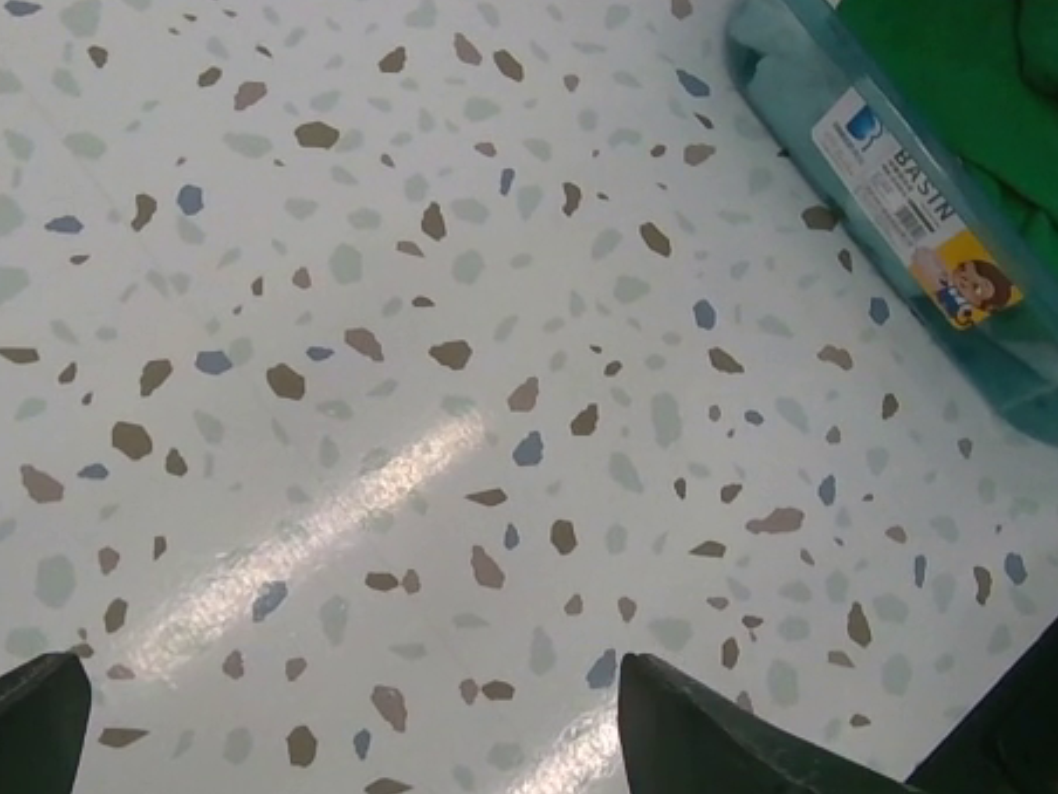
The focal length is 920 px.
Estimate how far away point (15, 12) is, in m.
0.425
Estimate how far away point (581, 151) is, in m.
0.463
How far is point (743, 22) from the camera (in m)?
0.449
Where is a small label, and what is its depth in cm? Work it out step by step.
Position in the image: (911, 214)
Edges: (829, 110), (992, 315)
Size in pixels = sqrt((992 - 829)**2 + (315 - 110)**2) = 262 px
Real size ~ 12.3 cm
Distance from the camera = focal length * real size / size in pixels = 920 * 12.3 / 262 = 43.2 cm
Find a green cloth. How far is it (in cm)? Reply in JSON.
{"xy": [937, 19], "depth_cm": 41.4}
